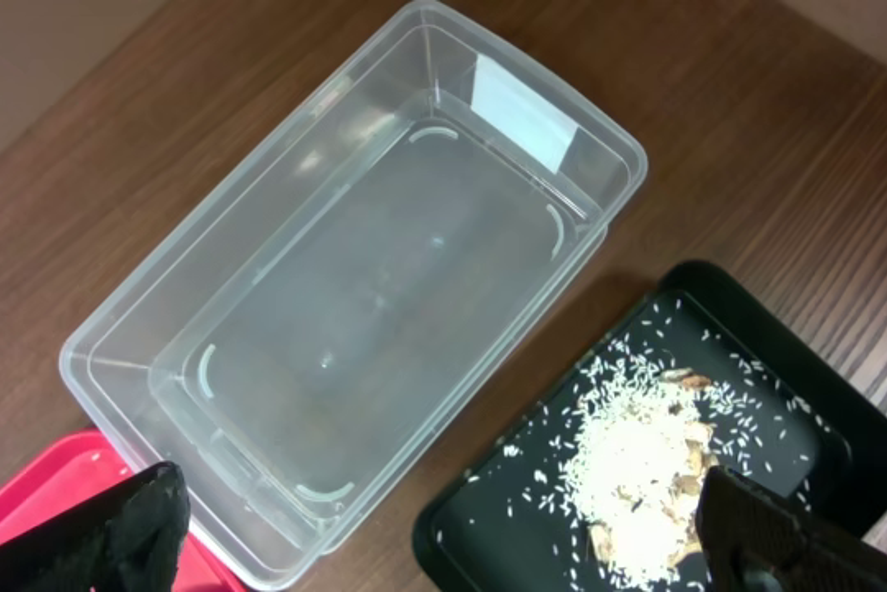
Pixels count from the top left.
Prompt: Is the red tray near (79, 467) leftward or rightward of the gripper?
Response: left

Prompt: Give the along-axis distance from the fingertip plane to the red tray near (79, 467). Roughly is fine.
Response: about 9in

